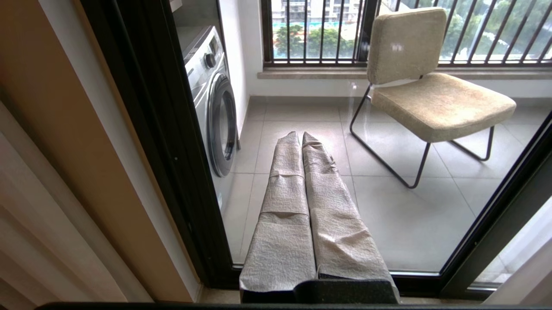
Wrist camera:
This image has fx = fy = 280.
Check whether the distance from the camera to the surface at (459, 128) is below 700 mm.
nope

Checking: how far is the surface at (230, 134) from the surface at (283, 107)? [mm] Leave out the unit.
804

How far would I have to move to get from the surface at (103, 108) to the surface at (539, 139) in a straight line? [mm] Leave out the unit.
955

For the log: distance between the surface at (459, 128) and the surface at (101, 252)? [mm] Leave out the unit.
1568

How far does the surface at (58, 248) lie from the point of view of this shot? [mm] Leave out the unit.
653

Estimate the distance from the camera to the surface at (539, 139). [mm] Leave out the unit.
646

Work out whether the surface at (283, 107) or the surface at (101, 252) is the more distant one.
surface at (283, 107)

